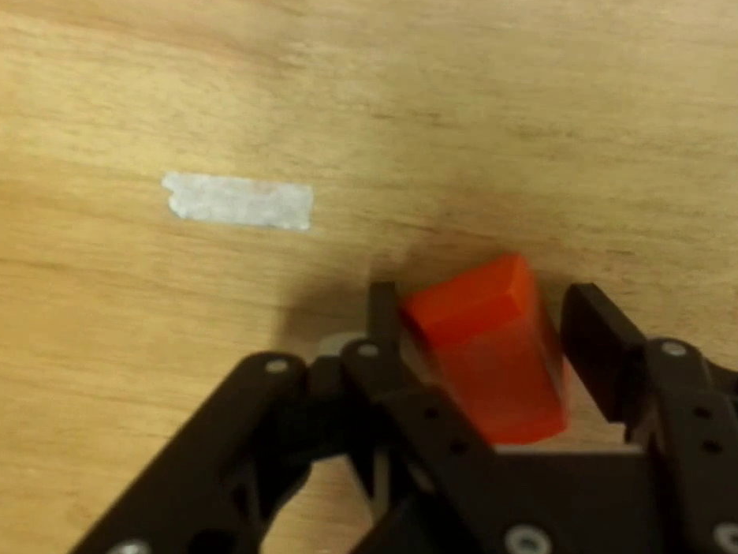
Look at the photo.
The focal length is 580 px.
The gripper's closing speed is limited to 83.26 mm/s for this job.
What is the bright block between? The bright block is between the two black gripper fingers.
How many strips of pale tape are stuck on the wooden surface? One strip
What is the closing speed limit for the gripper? The gripper's closing speed limit is 83.26 mm/s.
Find the depth of the red cube located at 497,353. Answer in centimetres. Format: JSON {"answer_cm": 14.3}
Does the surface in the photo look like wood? Yes, the surface has a light wood grain.
